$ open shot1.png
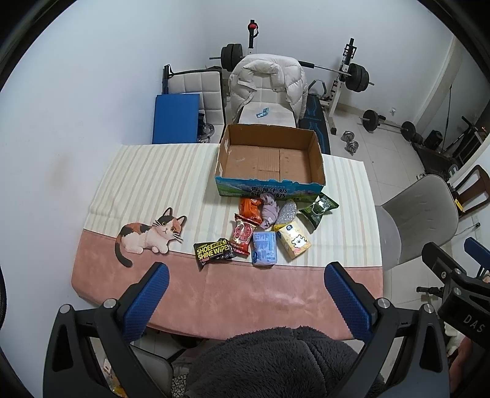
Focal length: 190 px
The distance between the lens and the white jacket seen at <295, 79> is 45.7in.
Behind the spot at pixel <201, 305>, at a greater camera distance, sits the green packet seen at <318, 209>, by 4.9in.
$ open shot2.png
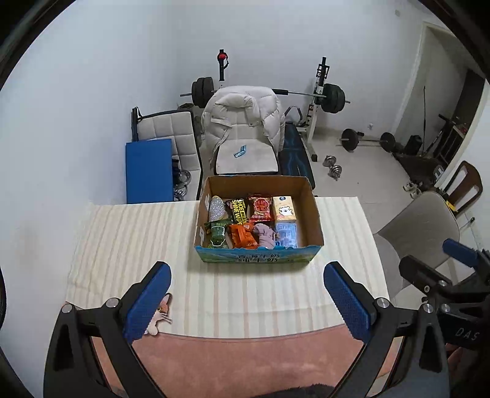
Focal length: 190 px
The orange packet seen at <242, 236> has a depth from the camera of 21.7in.
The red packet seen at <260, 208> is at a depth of 24.5in.
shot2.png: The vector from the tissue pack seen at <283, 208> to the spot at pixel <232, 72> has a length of 70.3in.
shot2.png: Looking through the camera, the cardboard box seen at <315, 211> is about 20.7in away.
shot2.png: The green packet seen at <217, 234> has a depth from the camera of 21.5in.
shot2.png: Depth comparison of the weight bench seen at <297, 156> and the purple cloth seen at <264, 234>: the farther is the weight bench.
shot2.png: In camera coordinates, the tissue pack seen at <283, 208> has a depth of 23.9in.
